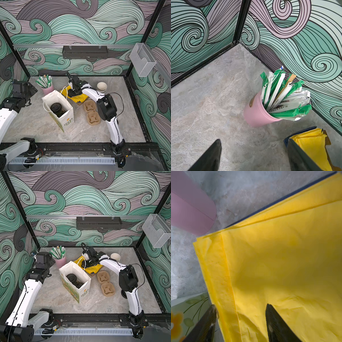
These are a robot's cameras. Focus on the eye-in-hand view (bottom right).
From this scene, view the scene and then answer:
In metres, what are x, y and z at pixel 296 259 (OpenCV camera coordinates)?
(0.050, 0.004, 0.137)

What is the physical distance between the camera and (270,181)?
21.8cm

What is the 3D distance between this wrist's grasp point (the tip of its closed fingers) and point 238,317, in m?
0.034

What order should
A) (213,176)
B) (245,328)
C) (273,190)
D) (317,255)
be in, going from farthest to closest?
(213,176), (273,190), (317,255), (245,328)

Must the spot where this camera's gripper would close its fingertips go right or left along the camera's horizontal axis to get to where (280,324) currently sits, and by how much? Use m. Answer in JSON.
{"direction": "right", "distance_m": 0.033}

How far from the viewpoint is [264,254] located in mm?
128

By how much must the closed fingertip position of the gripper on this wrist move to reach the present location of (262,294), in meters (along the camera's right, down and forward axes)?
(0.025, -0.003, 0.036)

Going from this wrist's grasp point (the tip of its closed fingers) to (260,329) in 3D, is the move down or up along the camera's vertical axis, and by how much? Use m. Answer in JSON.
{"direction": "down", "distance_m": 0.034}

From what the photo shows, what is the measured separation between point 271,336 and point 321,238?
0.122 meters

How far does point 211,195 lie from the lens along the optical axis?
0.799 feet

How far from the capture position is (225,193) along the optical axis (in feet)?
0.775

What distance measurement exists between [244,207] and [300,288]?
0.627 feet

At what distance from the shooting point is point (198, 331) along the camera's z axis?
6.1 cm

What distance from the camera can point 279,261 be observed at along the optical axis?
0.134 m

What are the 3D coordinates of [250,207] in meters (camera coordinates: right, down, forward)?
(-0.015, -0.107, 0.222)

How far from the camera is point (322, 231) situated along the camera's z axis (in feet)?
0.445

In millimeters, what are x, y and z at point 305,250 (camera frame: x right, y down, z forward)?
(61, -8, 137)

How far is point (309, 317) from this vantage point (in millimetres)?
141

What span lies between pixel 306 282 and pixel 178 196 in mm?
227

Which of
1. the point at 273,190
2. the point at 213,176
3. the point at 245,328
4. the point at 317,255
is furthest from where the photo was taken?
the point at 213,176

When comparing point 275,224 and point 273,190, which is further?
point 273,190

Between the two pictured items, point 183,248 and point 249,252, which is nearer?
point 249,252

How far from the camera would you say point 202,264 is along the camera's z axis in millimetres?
123

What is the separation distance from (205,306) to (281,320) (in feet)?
0.671

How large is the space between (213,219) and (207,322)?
22.3cm

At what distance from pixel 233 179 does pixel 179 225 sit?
0.169 metres

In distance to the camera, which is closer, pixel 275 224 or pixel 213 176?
pixel 275 224
